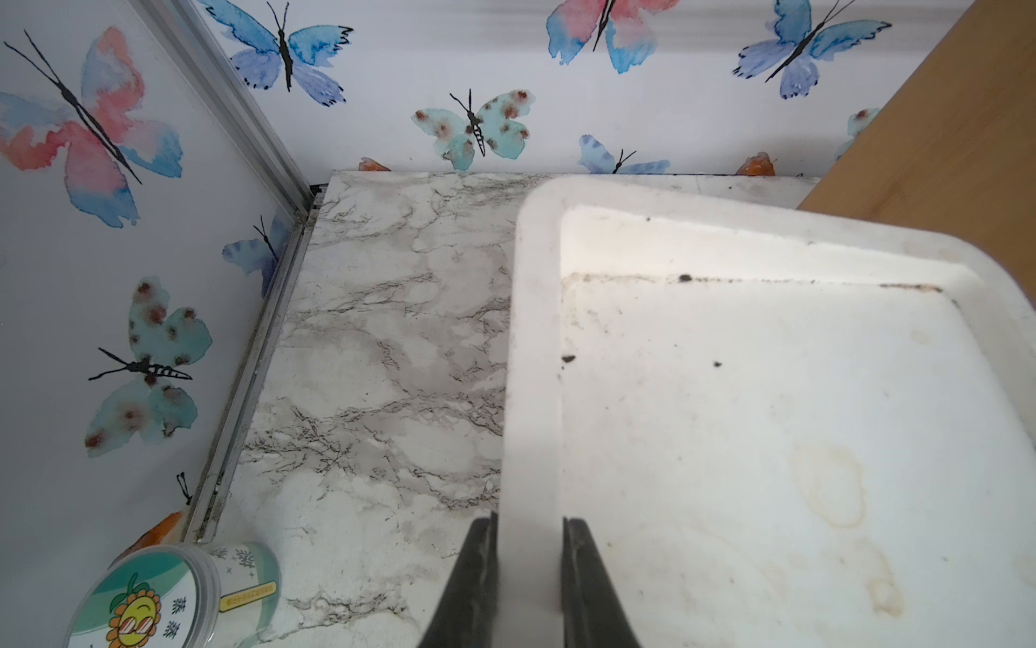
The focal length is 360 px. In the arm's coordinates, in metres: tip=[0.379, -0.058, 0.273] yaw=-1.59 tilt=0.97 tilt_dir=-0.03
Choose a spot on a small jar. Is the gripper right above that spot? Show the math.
Small jar: pixel (181, 595)
Going straight down, the gripper lands at: (516, 536)
Offset right in the image ~ -0.216 m
Offset up in the image ~ -0.031 m
Image right, in the arm's axes = (cos(yaw), sin(yaw)) = (cos(-1.59), sin(-1.59)) = (-0.019, -1.000)
Image up, in the arm's axes = (-sin(yaw), cos(yaw)) = (1.000, -0.019)
Move = offset right * image right + offset up * image up = -0.216 * (-0.019, -1.000) + (-0.031) * (1.000, -0.019) = (-0.027, 0.217) m
New position = tip + move = (0.379, -0.058) + (-0.027, 0.217) = (0.352, 0.159) m
Distance to move = sqrt((-0.027)**2 + 0.217**2) = 0.219 m
Lined up (within 0.02 m)? 0.219 >= 0.02, so no
